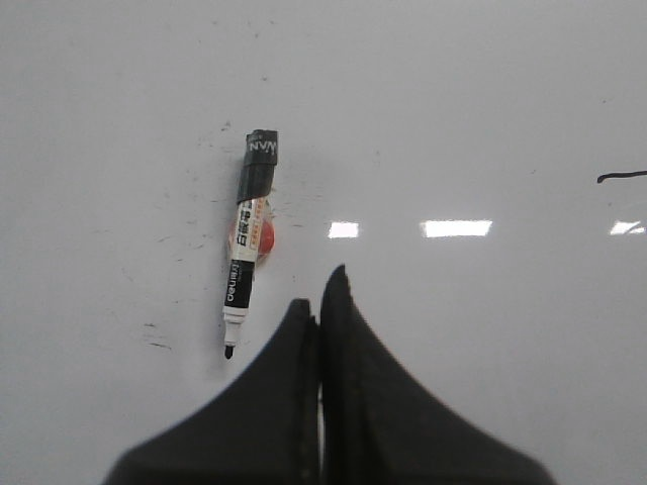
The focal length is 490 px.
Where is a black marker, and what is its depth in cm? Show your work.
Position in the image: (261, 152)
Endpoints: (227, 357), (265, 130)
Apparent size = √((265 - 227)² + (357 - 130)²) = 230 px
Real size ≈ 14.2 cm
Distance = focal length × real size / apparent size = 490 × 14.2 / 230 = 30.3 cm
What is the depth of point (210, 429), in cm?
6.5
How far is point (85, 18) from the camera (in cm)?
32.8
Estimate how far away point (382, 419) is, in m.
0.068
